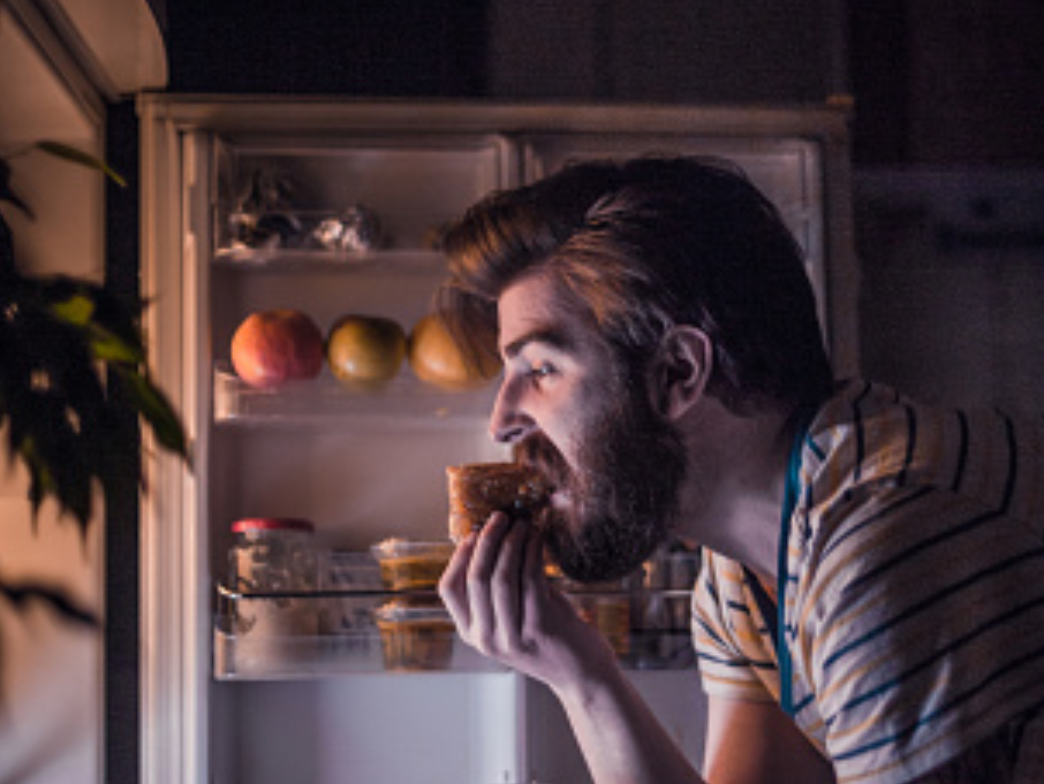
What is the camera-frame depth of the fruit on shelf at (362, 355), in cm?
182.5
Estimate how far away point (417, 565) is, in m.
1.796
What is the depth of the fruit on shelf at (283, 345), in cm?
179.2
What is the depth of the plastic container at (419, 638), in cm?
177.7
